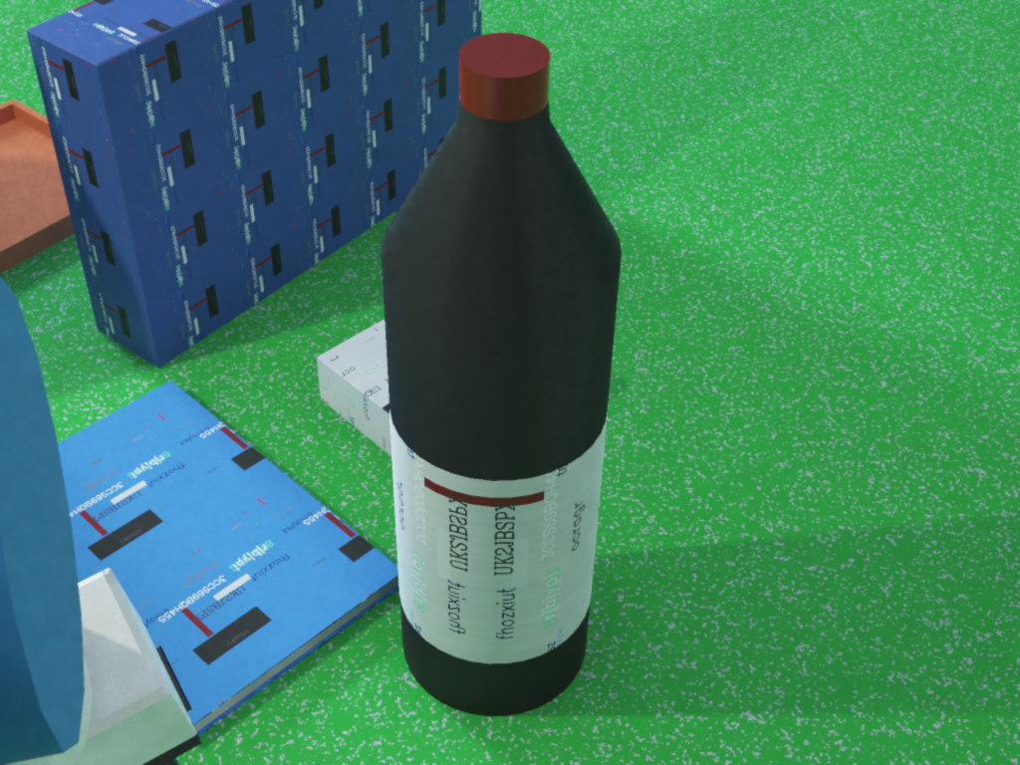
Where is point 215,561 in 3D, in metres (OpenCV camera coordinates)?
(-0.145, 0.088, 0.681)

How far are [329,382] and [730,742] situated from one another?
29.4cm

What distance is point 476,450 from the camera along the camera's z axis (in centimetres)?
51.6

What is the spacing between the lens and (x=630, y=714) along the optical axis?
2.073 feet

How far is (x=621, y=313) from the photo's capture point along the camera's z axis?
846 millimetres

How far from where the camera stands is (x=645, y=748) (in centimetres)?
61.9

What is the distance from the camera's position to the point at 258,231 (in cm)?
81.7

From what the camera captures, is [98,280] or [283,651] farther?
[98,280]

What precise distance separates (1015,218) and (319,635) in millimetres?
559

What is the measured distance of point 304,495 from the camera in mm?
714

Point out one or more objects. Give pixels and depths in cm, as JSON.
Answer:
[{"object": "box", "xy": [236, 143], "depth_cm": 77.0}]

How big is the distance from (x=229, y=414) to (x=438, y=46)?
0.913 ft

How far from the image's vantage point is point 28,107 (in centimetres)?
98.2

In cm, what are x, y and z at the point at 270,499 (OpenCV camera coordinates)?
(-12.3, 6.0, 71.2)

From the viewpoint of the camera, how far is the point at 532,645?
23.60 inches

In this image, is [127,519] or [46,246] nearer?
[127,519]

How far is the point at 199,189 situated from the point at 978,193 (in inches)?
20.79
